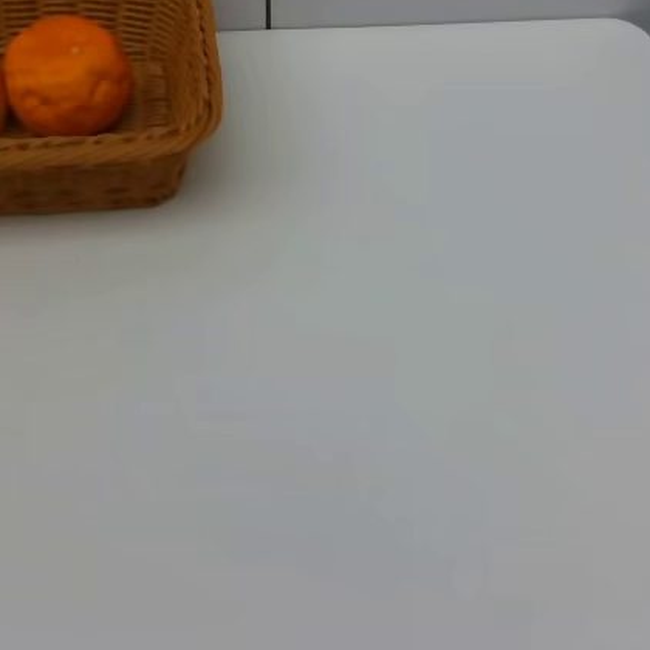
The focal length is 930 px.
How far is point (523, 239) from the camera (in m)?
0.51
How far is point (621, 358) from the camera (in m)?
0.46
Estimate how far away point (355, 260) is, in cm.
50.4
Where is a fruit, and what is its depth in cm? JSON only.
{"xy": [67, 68], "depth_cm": 51.5}
